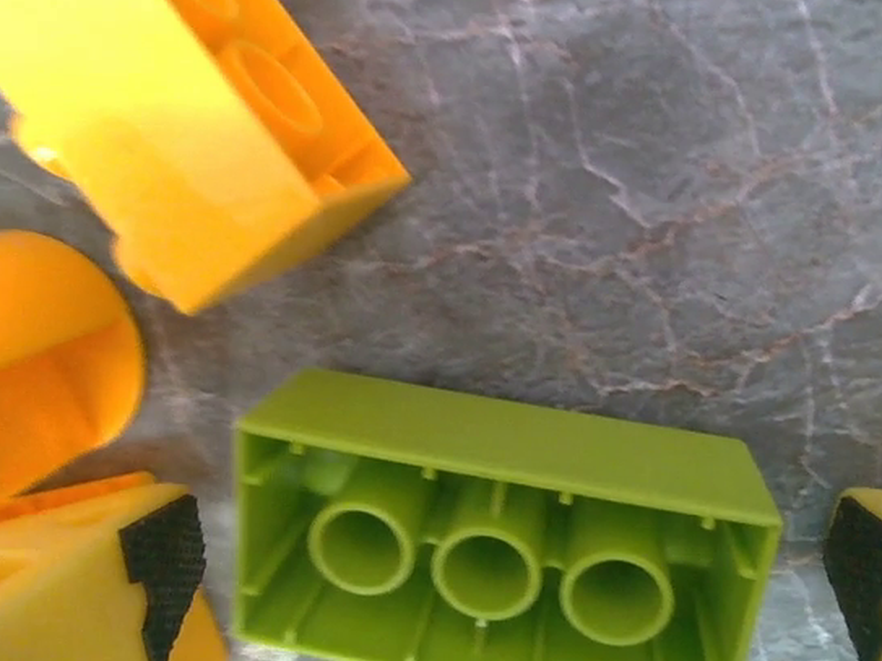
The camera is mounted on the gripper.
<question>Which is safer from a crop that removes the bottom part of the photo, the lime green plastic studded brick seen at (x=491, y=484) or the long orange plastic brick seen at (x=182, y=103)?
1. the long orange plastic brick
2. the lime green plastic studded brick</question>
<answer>1</answer>
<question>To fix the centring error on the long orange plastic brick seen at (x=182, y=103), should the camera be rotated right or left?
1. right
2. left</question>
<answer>2</answer>
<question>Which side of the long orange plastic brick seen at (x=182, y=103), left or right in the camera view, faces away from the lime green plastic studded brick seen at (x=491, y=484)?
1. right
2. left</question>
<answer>2</answer>
